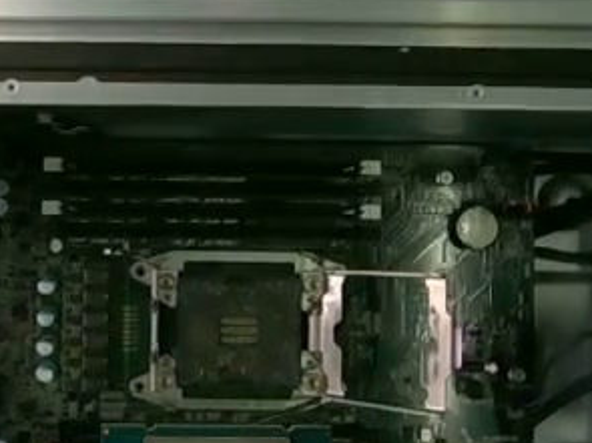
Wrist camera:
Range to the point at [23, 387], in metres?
0.366

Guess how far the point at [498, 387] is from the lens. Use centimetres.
40.1

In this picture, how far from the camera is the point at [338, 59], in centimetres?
23.9

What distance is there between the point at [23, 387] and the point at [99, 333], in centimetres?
4.6

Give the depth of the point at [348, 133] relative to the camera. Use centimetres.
36.6

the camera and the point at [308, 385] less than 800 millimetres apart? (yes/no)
Yes.

